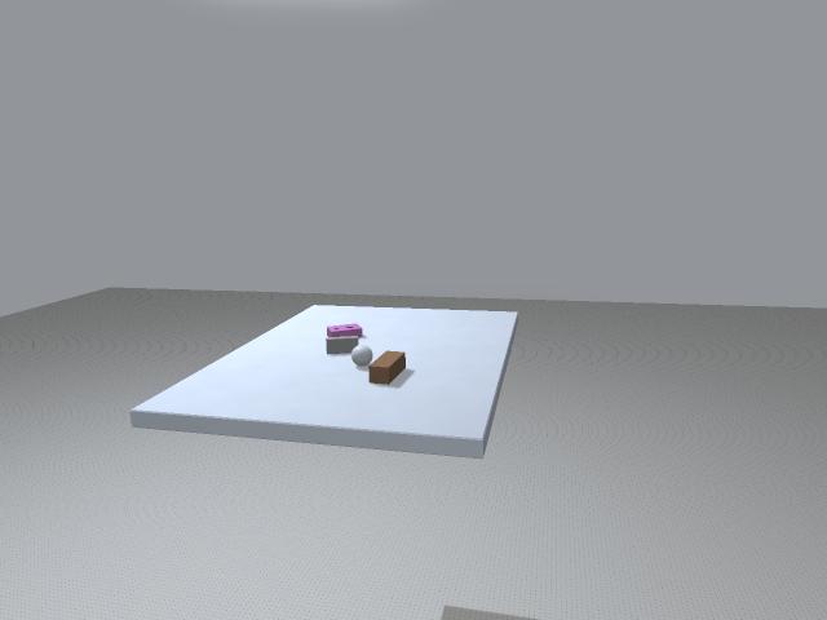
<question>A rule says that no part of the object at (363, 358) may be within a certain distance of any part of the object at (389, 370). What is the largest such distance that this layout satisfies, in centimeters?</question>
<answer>2.6 cm.</answer>
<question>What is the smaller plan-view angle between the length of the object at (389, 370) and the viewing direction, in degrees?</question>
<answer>18 degrees.</answer>
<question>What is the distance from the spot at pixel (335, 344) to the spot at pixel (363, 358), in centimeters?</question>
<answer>11.6 cm.</answer>
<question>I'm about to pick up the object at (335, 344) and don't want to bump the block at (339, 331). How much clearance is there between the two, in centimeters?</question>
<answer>8.1 cm.</answer>
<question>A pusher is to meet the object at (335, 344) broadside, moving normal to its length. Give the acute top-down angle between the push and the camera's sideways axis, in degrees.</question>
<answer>83 degrees.</answer>
